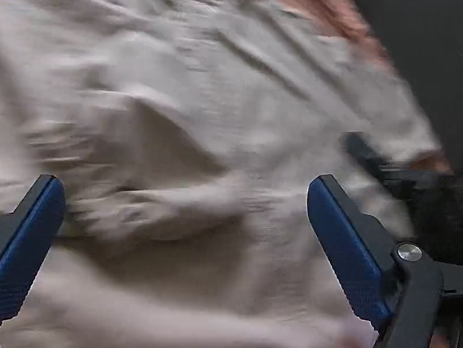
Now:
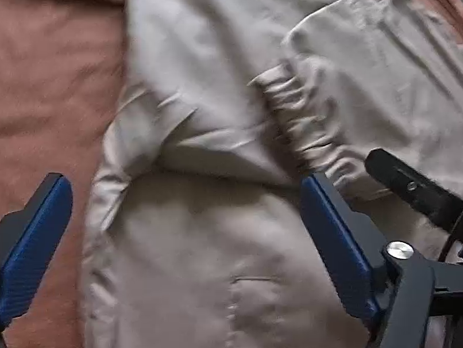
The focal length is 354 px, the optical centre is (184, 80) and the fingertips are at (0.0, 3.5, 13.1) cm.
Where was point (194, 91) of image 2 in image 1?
out of view
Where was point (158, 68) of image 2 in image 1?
out of view
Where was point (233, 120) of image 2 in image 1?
[1, 177]
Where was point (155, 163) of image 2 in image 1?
out of view
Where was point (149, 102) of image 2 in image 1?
out of view
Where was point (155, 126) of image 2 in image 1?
out of view
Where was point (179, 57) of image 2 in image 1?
out of view
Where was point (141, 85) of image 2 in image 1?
out of view
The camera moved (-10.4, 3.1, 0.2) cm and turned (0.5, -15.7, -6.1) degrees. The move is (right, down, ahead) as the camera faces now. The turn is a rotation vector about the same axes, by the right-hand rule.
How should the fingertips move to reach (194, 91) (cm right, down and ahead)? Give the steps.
Same point in image 1: out of view, so can't triangulate
Depth ≈ 24.4 cm
Right of the camera = (x - centre x) * depth / focal length = (194 - 184) * 24.4 / 354 = 0.7 cm
Down from the camera = (y - centre y) * depth / focal length = (91 - 80) * 24.4 / 354 = 0.8 cm
Offset = (right, down, depth) - fingertips = (0.7, 0.8, 24.4) - (0.0, 3.5, 13.1) = (0.7, -2.7, 11.3) cm
If I closed now, would that point be between the fingertips? no
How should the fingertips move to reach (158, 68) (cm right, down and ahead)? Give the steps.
Same point in image 1: out of view, so can't triangulate
Depth ≈ 24.1 cm
Right of the camera = (x - centre x) * depth / focal length = (158 - 184) * 24.1 / 354 = -1.8 cm
Down from the camera = (y - centre y) * depth / focal length = (68 - 80) * 24.1 / 354 = -0.8 cm
Offset = (right, down, depth) - fingertips = (-1.8, -0.8, 24.1) - (0.0, 3.5, 13.1) = (-1.8, -4.3, 11.0) cm
If I closed now, would that point be between the fingertips? no
